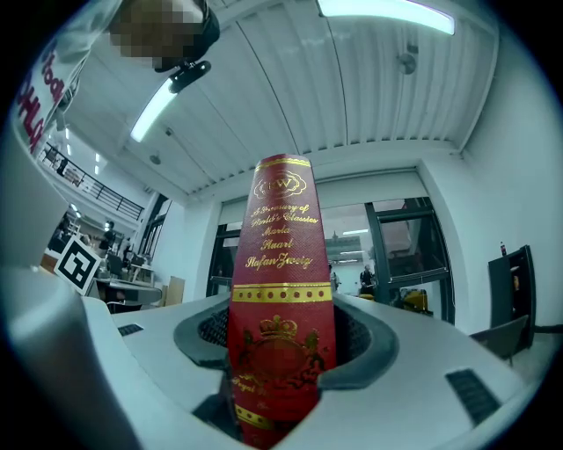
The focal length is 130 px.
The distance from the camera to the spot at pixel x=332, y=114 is one hundred forty-one centimetres.
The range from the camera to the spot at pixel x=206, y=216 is two hundred fifty-five centimetres.
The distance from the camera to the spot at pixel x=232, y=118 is one hundred forty-nine centimetres.
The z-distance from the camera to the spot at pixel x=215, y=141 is one hundred eighty-one centimetres.
